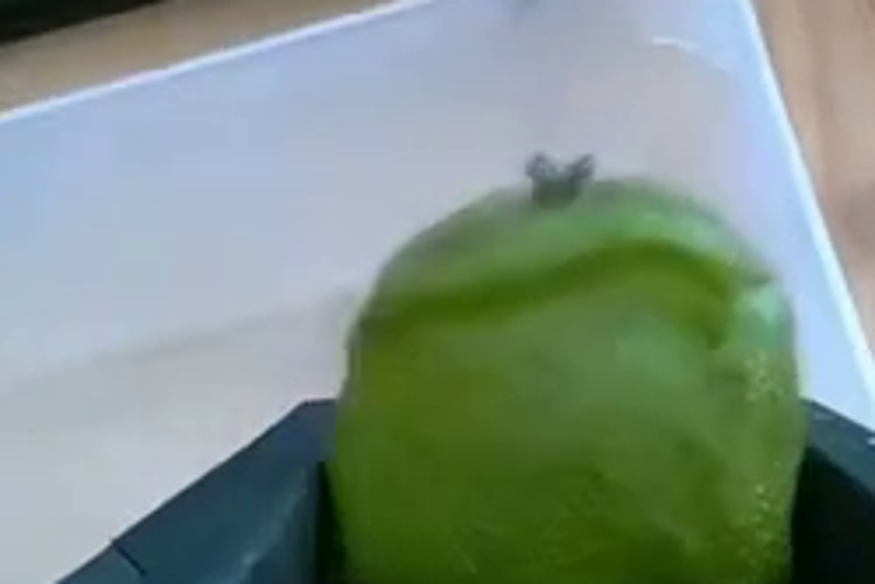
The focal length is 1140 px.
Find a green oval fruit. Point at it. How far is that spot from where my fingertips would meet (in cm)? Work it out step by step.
Where the fingertips would meet: pixel (579, 446), depth ≈ 10.9 cm
Green oval fruit: pixel (568, 403), depth ≈ 8.5 cm
Ahead = object depth - fingertip depth = 8.5 - 10.9 = -2.4 cm
Right of the fingertips ≈ -0.3 cm
Down from the fingertips ≈ -0.7 cm
Straight-line distance = √(ahead² + right² + down²) = √((-2.4)² + (-0.3)² + (-0.7)²) = 2.5 cm
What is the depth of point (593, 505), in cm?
8.4
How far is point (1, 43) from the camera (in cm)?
31.3
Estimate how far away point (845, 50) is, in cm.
23.8
